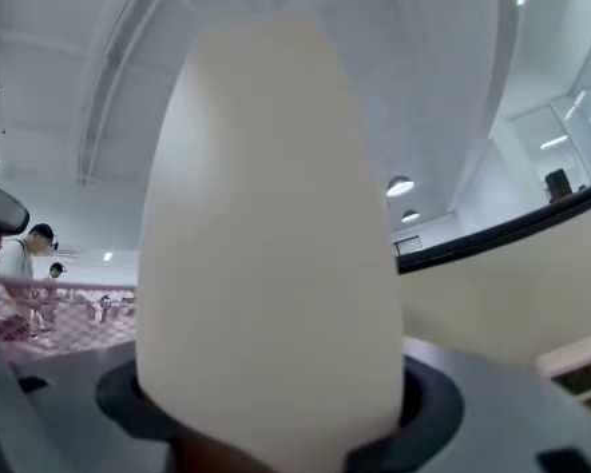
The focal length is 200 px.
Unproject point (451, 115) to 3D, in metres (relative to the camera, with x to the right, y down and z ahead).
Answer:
(2.314, -1.711, 2.307)

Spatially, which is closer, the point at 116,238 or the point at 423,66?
the point at 423,66

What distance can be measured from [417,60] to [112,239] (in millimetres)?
6279

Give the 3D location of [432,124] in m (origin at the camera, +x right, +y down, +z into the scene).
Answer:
(2.576, -2.010, 3.098)

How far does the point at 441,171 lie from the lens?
4.075 m

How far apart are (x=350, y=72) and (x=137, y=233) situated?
4.959m

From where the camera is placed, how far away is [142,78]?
1.609m

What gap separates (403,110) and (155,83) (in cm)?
389.4

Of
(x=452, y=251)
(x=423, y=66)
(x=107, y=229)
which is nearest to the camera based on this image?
(x=452, y=251)

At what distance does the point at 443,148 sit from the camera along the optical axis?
3.289 meters

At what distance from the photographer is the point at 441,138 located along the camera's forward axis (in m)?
3.066

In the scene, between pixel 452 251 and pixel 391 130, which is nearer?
pixel 452 251

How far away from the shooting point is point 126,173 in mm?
3014

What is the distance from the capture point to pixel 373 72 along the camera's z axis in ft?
7.668

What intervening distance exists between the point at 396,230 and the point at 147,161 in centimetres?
690.1

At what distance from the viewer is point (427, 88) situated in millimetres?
2415

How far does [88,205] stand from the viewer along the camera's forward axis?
281.2 cm
